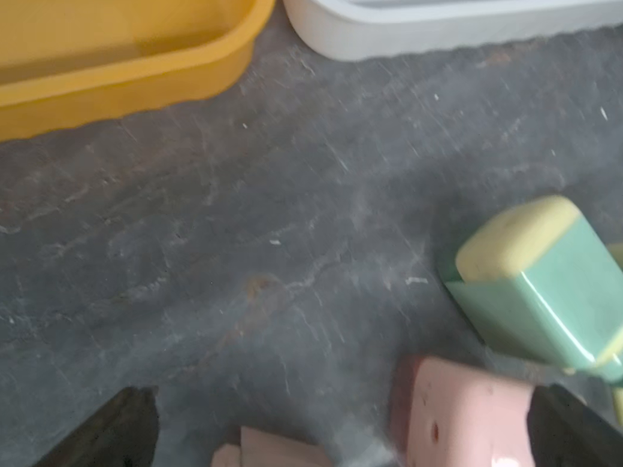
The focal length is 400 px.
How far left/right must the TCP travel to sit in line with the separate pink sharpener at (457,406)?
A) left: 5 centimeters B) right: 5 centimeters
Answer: B
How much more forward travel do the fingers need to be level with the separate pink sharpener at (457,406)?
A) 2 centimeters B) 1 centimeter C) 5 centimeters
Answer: C
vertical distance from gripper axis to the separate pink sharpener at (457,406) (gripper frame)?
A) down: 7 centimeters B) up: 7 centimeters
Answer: A
